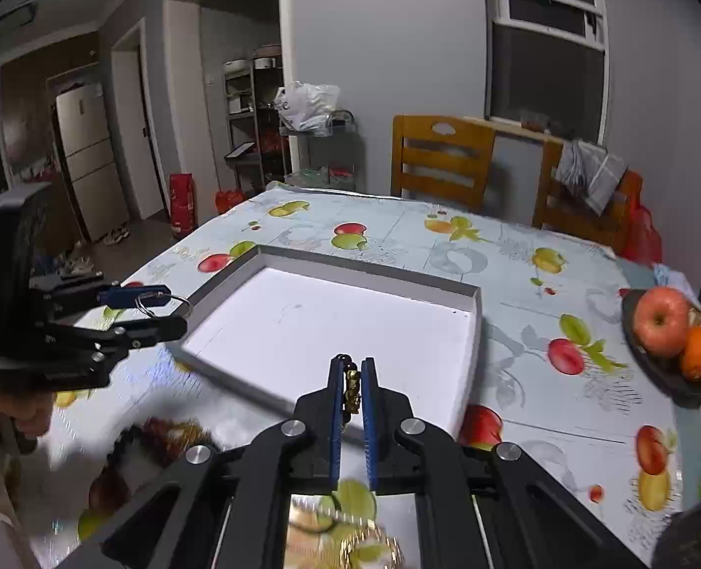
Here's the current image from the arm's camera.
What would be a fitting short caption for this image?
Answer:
Robot grippers at a dining table
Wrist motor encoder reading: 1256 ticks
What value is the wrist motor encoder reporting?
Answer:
The wrist motor encoder is reporting 1256 ticks.
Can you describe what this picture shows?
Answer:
Black robotic grippers are working over a dining table with a fruit-print tablecloth, a shallow white tray and some jewelry-like items, with wooden chairs and a doorway in the background.
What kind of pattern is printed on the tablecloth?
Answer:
It has a colorful fruit-and-leaf print on a pale background.
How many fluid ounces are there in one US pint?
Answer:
There are 16 US fluid ounces in one US pint.
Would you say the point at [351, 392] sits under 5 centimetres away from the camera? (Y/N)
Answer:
N
